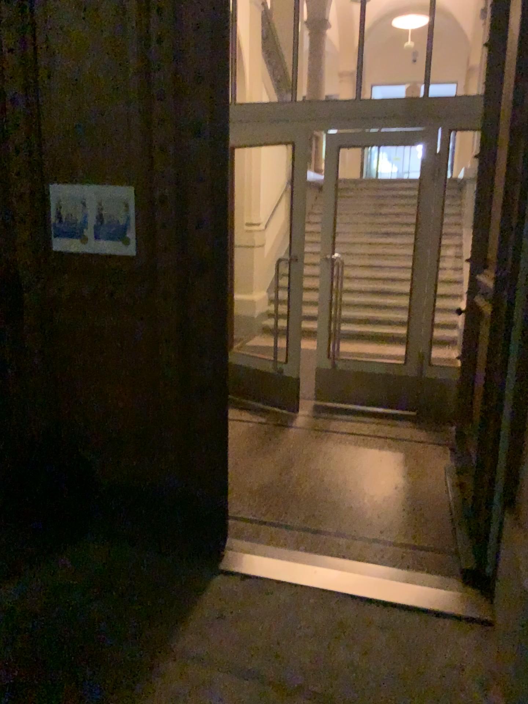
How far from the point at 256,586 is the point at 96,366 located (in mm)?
1245

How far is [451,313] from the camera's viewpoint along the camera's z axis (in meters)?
4.63

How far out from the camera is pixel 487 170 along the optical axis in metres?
3.02

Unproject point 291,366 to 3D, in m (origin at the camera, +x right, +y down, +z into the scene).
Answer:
(0.24, 0.18, 4.85)

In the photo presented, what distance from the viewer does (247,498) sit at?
3369mm

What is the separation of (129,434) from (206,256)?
965 mm

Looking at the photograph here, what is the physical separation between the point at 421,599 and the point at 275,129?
11.4 feet

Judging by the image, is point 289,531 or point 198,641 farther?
point 289,531

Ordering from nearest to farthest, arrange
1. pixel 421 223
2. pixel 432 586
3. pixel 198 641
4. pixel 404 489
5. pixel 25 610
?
pixel 198 641 < pixel 25 610 < pixel 432 586 < pixel 404 489 < pixel 421 223

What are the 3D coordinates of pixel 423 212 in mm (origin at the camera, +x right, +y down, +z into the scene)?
(1222, -1008, 4469)

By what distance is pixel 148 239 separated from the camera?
8.50 ft

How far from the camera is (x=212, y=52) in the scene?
235 centimetres

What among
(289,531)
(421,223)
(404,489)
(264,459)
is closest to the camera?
(289,531)

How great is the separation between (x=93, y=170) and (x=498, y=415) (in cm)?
206

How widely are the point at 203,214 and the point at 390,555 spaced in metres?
1.81

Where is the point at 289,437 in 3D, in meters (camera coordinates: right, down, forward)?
(0.19, 0.68, 4.30)

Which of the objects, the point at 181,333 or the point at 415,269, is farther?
the point at 415,269

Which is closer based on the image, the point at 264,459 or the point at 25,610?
the point at 25,610

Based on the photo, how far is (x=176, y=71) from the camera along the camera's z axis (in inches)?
94.2

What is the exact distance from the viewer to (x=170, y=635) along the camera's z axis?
88.9 inches

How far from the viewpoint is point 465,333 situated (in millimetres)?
3098

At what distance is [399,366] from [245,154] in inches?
83.6

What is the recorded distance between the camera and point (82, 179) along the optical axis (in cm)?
263
